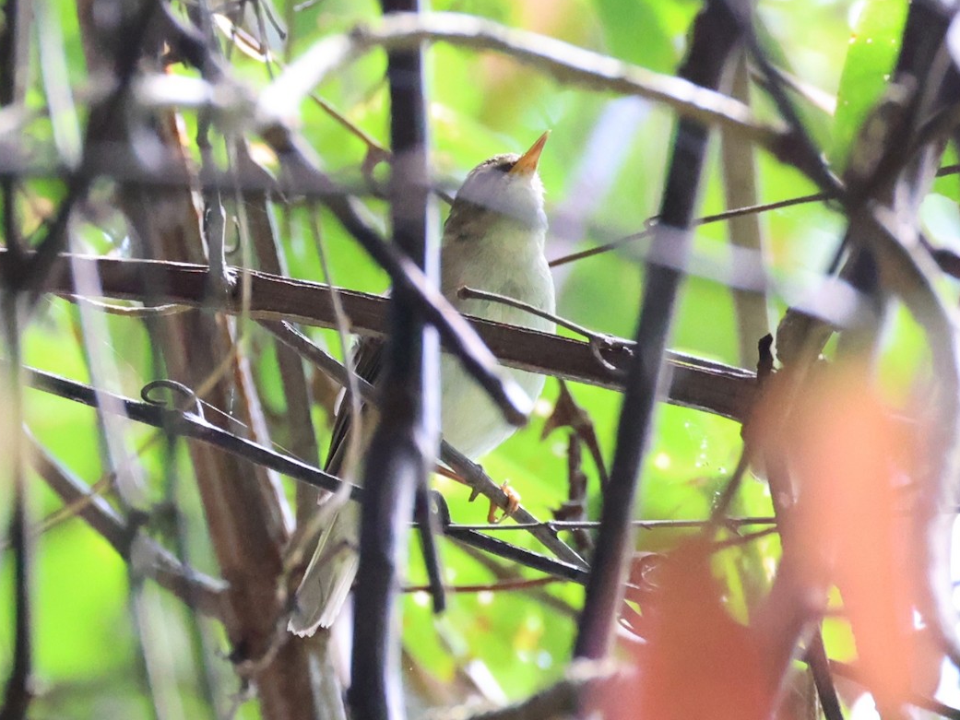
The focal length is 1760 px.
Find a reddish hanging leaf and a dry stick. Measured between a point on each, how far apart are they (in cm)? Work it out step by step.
Reddish hanging leaf: pixel (860, 520), depth ≈ 37.0 cm
Dry stick: pixel (651, 341), depth ≈ 35.6 cm
Difference in the image plane ≈ 5.9 cm
Depth difference = 37.0 - 35.6 = 1.4 cm
Total distance = √(difference in the image plane² + depth difference²) = √(5.9² + 1.4²) = 6.1 cm
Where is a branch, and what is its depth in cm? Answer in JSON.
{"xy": [527, 53], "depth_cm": 35.5}
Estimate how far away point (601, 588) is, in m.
0.344
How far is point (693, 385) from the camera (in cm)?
49.3
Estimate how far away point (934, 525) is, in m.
0.346
